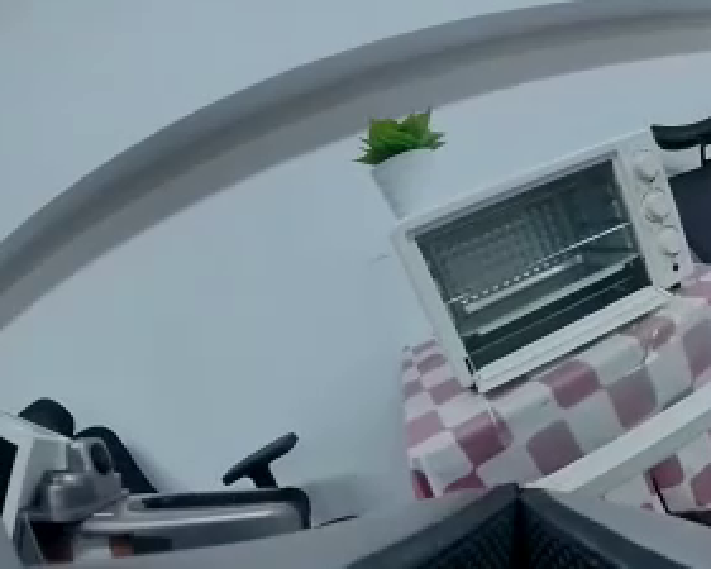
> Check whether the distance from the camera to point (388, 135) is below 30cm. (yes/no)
No
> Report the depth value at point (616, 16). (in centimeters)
Somewhere near 89.9cm.
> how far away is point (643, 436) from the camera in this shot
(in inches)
The depth is 11.4in.
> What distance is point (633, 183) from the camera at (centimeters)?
I'd say 44.1cm.
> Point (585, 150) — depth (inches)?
17.7in or so.
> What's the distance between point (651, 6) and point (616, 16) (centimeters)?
Roughly 13.2cm in a straight line.
